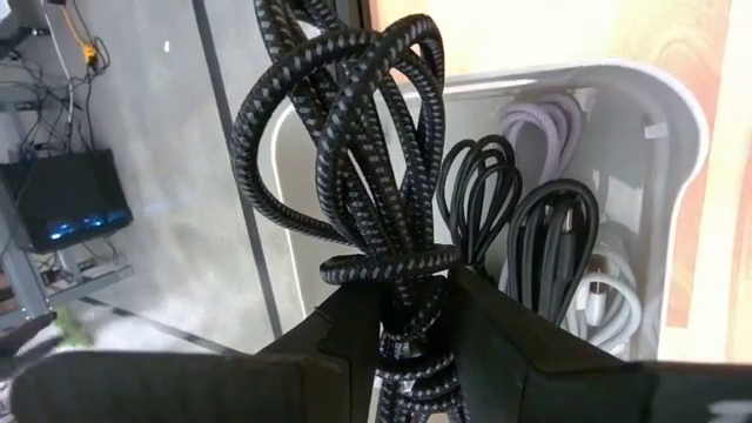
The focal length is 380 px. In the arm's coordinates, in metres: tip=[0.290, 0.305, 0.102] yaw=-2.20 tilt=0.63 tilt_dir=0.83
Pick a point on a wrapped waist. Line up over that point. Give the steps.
Wrapped waist: at (394, 273)
Going straight down, the gripper lands at: (488, 229)
Error right in the image ≈ 0.006 m (measured parallel to the ground, though from here the point appears left of the landing spot)
Error up in the image ≈ 0.012 m (measured parallel to the ground, though from here the point appears below the landing spot)
Image right, in the arm's axes = (cos(yaw), sin(yaw)) = (cos(-2.20), sin(-2.20)) = (-0.589, -0.808)
Image up, in the arm's axes = (-sin(yaw), cos(yaw)) = (0.808, -0.589)
Move = error right · image right + error up · image up = 0.006 · (-0.589, -0.808) + 0.012 · (0.808, -0.589) = (0.006, -0.012) m
Target = tip + move = (0.290, 0.305) + (0.006, -0.012) = (0.296, 0.293) m
Distance to move = √(0.006² + (-0.012)²) = 0.013 m
Lined up before moving (within 0.02 m)? 0.013 < 0.02, so yes
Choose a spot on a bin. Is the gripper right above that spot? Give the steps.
Bin: at (675, 140)
Going straight down, the gripper lands at: (488, 229)
Error right in the image ≈ 0.056 m
Error up in the image ≈ 0.036 m
Image right, in the arm's axes = (cos(yaw), sin(yaw)) = (cos(-2.20), sin(-2.20)) = (-0.589, -0.808)
Image up, in the arm's axes = (-sin(yaw), cos(yaw)) = (0.808, -0.589)
Move = error right · image right + error up · image up = 0.056 · (-0.589, -0.808) + 0.036 · (0.808, -0.589) = (-0.004, -0.066) m
Target = tip + move = (0.290, 0.305) + (-0.004, -0.066) = (0.286, 0.239) m
Distance to move = √((-0.004)² + (-0.066)²) = 0.066 m
Lined up (within 0.02 m)? 0.066 ≥ 0.02, so no
